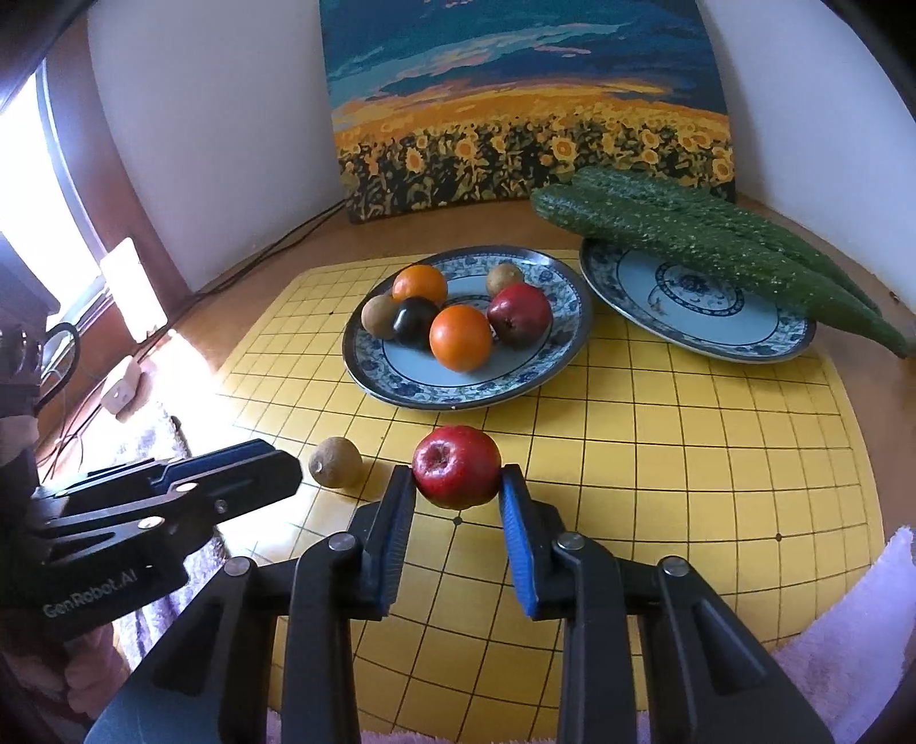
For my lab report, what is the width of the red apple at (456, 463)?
~0.029 m
